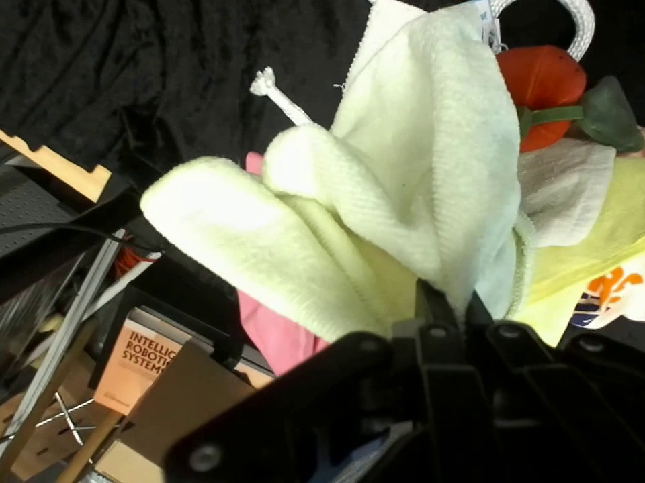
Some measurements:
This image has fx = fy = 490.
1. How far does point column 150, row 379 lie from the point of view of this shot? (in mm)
~988mm
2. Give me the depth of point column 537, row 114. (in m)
~0.344m
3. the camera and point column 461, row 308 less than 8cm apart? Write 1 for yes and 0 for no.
0
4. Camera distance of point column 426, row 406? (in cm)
~9.0cm
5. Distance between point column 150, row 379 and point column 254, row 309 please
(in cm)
~60.8cm
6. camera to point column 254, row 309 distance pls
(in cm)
~48.3cm
